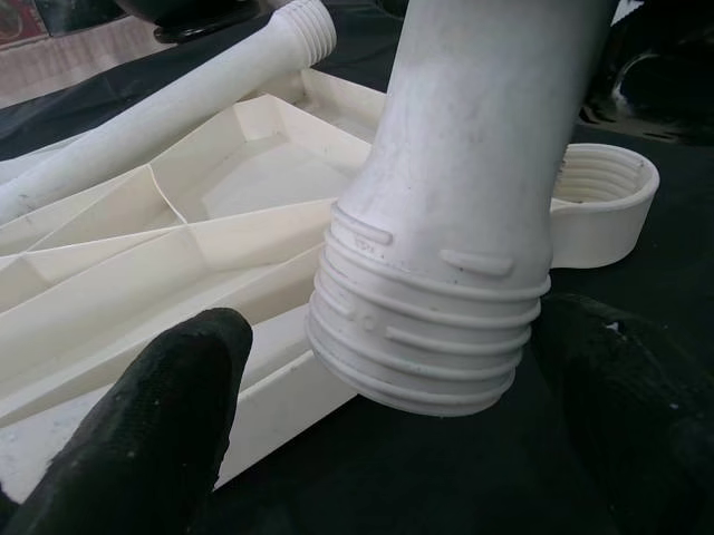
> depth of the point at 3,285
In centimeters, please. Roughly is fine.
24 centimeters
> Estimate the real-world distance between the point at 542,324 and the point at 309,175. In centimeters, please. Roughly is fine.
24 centimeters
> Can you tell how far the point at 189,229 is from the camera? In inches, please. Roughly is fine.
9 inches
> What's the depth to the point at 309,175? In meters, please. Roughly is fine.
0.30 meters
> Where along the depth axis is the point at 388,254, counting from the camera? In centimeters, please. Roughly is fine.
8 centimeters
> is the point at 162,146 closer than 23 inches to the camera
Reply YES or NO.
YES
